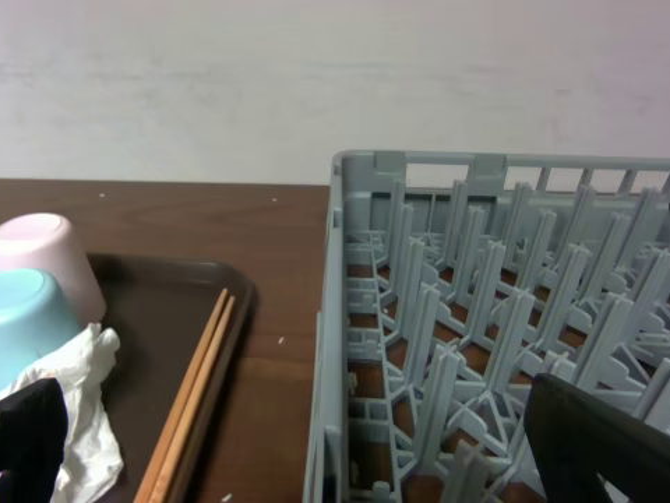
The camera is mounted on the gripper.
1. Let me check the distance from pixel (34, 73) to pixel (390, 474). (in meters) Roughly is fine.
I'd say 0.60 meters.
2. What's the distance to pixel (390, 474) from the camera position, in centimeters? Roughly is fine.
Its depth is about 25 centimeters.
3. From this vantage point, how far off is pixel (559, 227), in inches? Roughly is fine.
Its depth is about 16 inches.
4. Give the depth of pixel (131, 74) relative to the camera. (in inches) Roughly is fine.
It's roughly 21 inches from the lens.
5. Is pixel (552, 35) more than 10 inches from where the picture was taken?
yes
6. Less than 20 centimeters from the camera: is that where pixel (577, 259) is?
no
